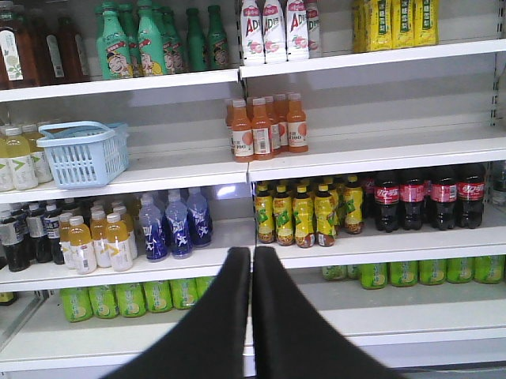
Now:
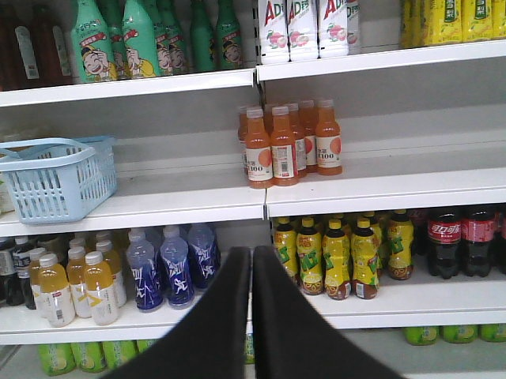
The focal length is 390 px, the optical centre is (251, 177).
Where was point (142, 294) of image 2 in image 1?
[151, 247]
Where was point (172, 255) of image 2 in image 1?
[175, 215]
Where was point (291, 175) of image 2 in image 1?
[267, 152]
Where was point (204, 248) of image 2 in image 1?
[200, 212]
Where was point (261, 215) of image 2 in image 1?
[244, 180]
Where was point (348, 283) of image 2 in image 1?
[312, 234]
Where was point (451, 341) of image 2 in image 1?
[397, 285]
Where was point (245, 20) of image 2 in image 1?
[230, 30]
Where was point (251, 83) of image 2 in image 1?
[235, 79]
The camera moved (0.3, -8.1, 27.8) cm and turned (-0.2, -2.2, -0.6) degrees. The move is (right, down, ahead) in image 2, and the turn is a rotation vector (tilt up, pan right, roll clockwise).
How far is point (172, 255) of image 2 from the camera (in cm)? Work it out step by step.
In image 1: (175, 215)
Lens distortion: small
Corrected for the turn = (175, 215) rotated by (0.2, 2.2, 0.6) degrees = (190, 213)
Disparity in y = 213 − 255 = -42 px
Pixels from centre = 213 − 177 = 36 px
Depth = (focal length × move down − pixels from centre × move ahead) ÷ disparity = (390 × (-8.1) − 36 × 27.8) ÷ (-42) = (-3159 − 1000.8) ÷ (-42) = -4159.8 ÷ (-42) = 99.0 cm
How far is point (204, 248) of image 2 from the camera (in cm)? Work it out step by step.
In image 1: (200, 212)
Lens distortion: small
Corrected for the turn = (200, 212) rotated by (0.2, 2.2, 0.6) degrees = (215, 210)
Disparity in y = 210 − 248 = -38 px
Pixels from centre = 210 − 177 = 33 px
Depth = (focal length × move down − pixels from centre × move ahead) ÷ disparity = (390 × (-8.1) − 33 × 27.8) ÷ (-38) = (-3159 − 917.4) ÷ (-38) = -4076.4 ÷ (-38) = 107.3 cm
